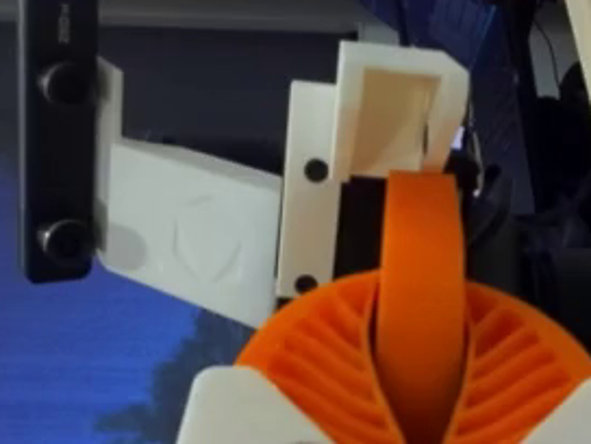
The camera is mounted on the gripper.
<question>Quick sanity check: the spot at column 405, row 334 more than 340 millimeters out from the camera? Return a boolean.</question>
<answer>false</answer>
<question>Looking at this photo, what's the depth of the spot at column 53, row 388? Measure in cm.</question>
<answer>223 centimeters, roughly.</answer>
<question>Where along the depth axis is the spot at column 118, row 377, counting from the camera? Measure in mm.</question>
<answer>I'd estimate 2250 millimeters.</answer>
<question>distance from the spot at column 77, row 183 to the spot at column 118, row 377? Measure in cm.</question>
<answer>201 centimeters</answer>
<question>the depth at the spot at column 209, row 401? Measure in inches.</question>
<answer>The depth is 5 inches.</answer>
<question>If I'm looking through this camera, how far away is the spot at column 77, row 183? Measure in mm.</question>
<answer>About 332 millimeters from the camera.</answer>
